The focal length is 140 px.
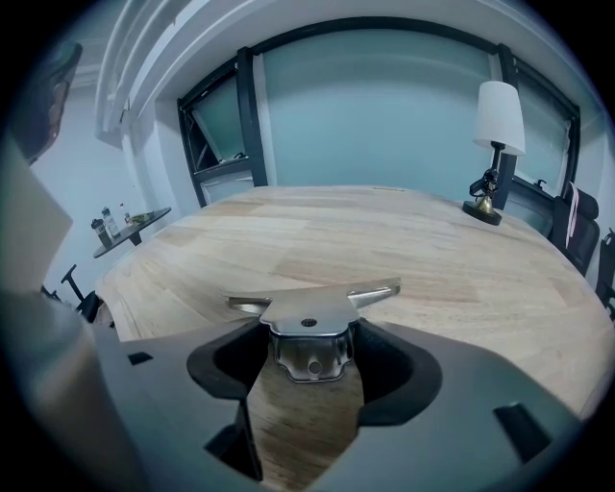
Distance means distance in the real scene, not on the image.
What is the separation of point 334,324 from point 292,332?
0.091 ft

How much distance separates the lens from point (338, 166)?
33.53 inches

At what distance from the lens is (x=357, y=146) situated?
740mm

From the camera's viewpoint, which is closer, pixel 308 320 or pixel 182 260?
pixel 308 320

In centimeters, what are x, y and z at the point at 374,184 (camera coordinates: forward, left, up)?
(83.0, -41.2, 40.1)

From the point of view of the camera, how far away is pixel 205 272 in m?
0.173

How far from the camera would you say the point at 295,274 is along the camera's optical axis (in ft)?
0.526

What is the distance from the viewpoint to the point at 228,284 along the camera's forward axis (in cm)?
15.2

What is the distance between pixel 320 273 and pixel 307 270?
0.049 ft

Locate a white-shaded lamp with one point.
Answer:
(496,143)

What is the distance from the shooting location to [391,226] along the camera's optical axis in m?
0.239

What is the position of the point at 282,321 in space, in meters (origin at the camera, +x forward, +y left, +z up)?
(0.093, 0.018, -0.051)

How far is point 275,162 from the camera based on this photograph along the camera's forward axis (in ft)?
3.218

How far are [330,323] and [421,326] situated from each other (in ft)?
0.261

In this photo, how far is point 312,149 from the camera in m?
0.842

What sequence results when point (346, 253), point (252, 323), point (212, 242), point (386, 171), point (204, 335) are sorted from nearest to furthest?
point (204, 335), point (252, 323), point (346, 253), point (212, 242), point (386, 171)

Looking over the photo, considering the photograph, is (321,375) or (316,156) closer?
(321,375)

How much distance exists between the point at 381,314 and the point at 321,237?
139mm
